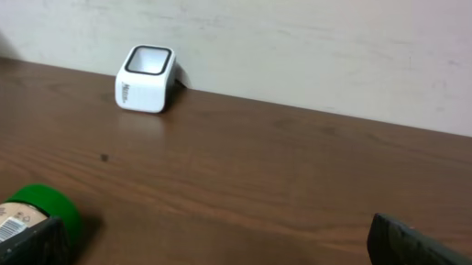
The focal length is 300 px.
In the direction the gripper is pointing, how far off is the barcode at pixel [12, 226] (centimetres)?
9.5 cm
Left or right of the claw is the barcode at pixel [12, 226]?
left
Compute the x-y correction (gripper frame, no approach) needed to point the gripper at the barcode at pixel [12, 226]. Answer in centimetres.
left 14.9 cm / down 8.0 cm
